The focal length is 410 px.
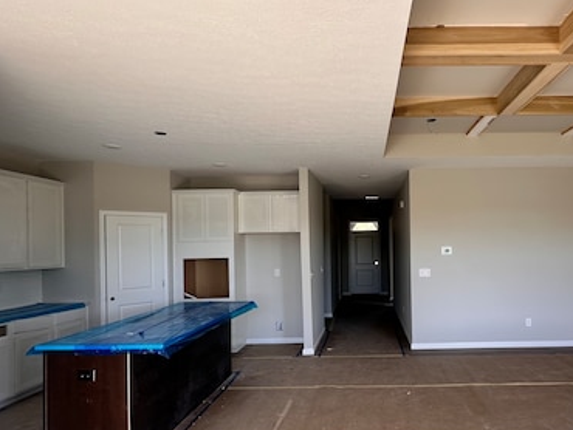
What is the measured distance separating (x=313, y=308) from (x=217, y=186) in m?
2.40

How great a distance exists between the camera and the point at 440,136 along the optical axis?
476 cm

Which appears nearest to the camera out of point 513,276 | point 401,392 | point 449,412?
point 449,412

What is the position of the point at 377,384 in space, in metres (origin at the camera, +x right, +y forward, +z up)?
(0.98, 4.12, -1.82)

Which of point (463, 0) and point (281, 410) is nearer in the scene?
point (463, 0)

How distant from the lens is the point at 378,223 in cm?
1234

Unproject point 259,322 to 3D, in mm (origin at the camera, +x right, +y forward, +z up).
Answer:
(-354, 6450, -1695)

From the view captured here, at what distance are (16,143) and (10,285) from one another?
5.18 ft

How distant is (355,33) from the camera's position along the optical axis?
6.65 feet

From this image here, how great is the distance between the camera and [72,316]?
513cm

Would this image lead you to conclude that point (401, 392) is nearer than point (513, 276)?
Yes

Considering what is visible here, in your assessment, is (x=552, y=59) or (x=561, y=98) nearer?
(x=552, y=59)

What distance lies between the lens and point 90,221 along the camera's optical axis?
17.8ft

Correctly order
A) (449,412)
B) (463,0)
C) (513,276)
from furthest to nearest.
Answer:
1. (513,276)
2. (449,412)
3. (463,0)

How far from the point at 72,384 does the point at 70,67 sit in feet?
6.59

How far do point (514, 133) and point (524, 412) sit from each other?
3128 millimetres

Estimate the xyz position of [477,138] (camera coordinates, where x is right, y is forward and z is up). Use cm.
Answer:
(232, 461, 93)

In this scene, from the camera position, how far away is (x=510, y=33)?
239 centimetres

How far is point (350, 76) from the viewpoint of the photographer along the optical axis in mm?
2526

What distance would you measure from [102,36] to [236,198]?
3957 millimetres

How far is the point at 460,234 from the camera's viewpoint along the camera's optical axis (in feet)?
17.6

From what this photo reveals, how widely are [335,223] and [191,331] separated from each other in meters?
7.61

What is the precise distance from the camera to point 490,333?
205 inches
